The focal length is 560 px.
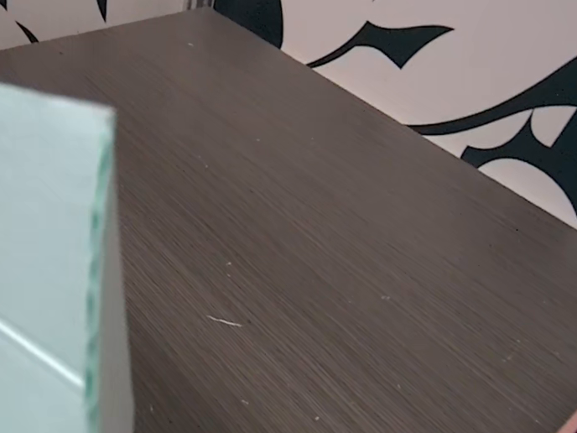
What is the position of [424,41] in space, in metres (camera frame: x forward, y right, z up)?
(0.676, 0.123, 0.160)

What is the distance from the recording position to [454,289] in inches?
18.82

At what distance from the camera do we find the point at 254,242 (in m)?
0.462

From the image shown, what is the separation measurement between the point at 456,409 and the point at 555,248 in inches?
8.82

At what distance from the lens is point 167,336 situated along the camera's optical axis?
35.9 centimetres

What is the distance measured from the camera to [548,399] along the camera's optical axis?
1.351 feet

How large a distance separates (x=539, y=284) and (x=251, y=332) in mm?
246

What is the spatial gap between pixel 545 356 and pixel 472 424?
0.097 m

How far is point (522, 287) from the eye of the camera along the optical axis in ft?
1.650

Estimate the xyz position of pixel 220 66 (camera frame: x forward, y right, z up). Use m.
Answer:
(0.714, -0.089, 0.165)

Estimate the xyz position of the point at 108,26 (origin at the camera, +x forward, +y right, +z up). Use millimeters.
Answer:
(793, -255, 248)

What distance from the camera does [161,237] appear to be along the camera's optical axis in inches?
17.22

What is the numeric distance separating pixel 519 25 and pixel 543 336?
28.6 centimetres

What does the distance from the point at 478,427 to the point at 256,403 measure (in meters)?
0.134

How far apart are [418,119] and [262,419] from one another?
1.437 feet

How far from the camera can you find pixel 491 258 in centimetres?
52.3

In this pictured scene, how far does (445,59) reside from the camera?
66.7 cm

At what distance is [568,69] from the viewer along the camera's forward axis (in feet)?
1.973
